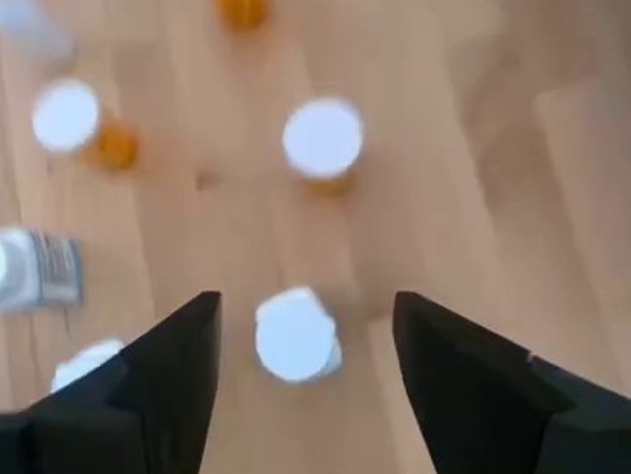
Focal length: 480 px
Prompt: Depth check: is the white-capped bottle at (297, 333) in front of the spot at (91, 374) from the camera's point of view?
Response: No.

Prompt: Depth of the spot at (222, 246) from the viewer, in cm?
Response: Roughly 32.6 cm from the viewpoint.

Prompt: Is the spot at (421, 284) more in the foreground than the spot at (149, 389)?
Response: No.

Prompt: distance from camera to the spot at (287, 305), in cm?
Response: Roughly 23.8 cm from the viewpoint.

Prompt: Checking: how far is the spot at (287, 305) from the spot at (30, 143), in cm?
Response: Approximately 24.6 cm.

Prompt: Say the depth of the spot at (231, 0). Answer in cm.
Response: 31.8 cm.

Prompt: From this vantage point, how far off is the spot at (30, 143), in cm?
Response: 33.8 cm from the camera.

